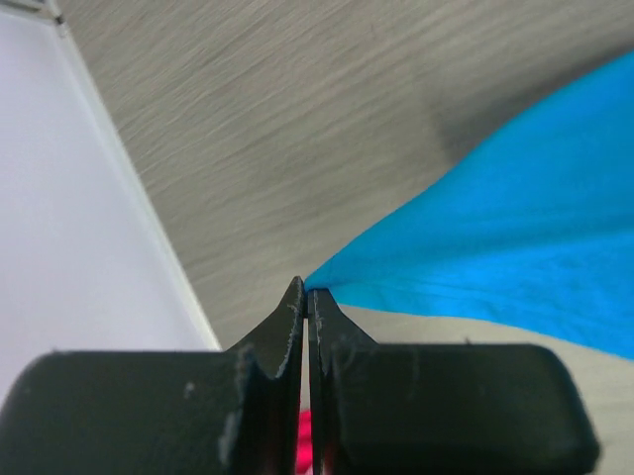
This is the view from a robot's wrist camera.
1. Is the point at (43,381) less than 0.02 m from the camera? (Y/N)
N
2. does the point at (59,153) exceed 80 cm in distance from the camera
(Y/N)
N
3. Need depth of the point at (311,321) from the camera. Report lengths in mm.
That's 104 mm.
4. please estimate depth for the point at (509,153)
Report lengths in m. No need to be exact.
Depth: 0.24 m.
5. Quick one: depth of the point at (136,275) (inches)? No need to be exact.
I'd estimate 16 in.
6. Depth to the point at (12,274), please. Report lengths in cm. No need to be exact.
The depth is 32 cm.
